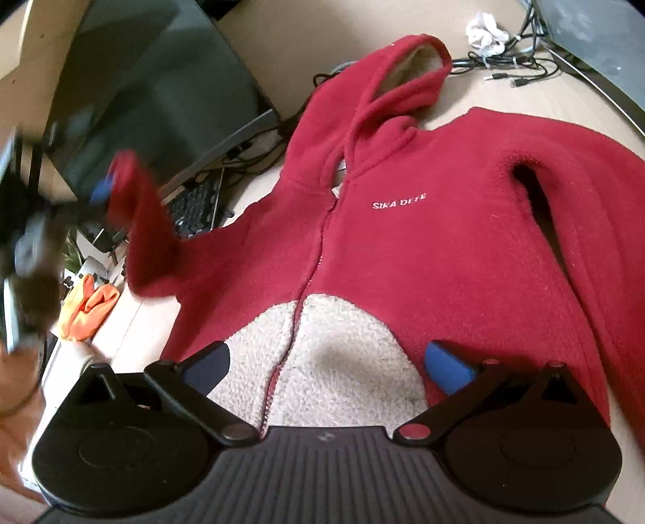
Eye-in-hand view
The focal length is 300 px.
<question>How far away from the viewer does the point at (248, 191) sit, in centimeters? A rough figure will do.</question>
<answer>48cm</answer>
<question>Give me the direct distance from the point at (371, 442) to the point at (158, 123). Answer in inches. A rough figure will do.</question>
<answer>20in</answer>
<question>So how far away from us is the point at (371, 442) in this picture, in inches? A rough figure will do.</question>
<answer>2in</answer>
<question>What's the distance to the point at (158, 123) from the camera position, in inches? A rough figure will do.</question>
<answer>15in</answer>
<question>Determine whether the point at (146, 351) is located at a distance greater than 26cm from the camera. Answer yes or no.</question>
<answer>Yes</answer>
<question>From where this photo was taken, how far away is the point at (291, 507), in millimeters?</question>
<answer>37mm</answer>
